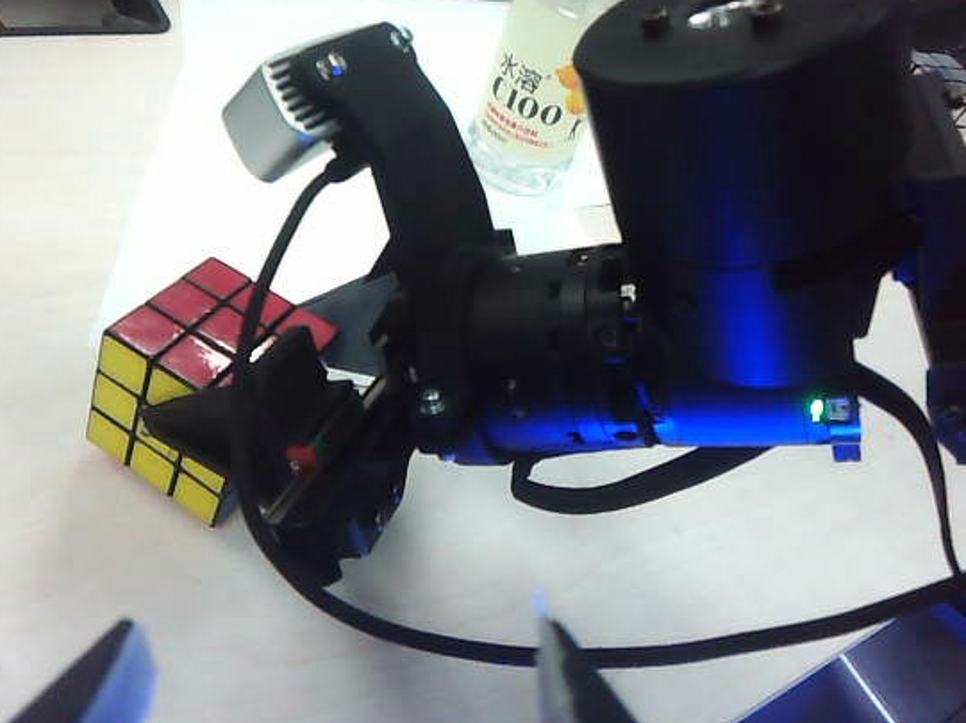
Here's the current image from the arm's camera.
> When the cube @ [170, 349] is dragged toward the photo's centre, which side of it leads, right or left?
right
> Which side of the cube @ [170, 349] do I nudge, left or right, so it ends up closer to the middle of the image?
left
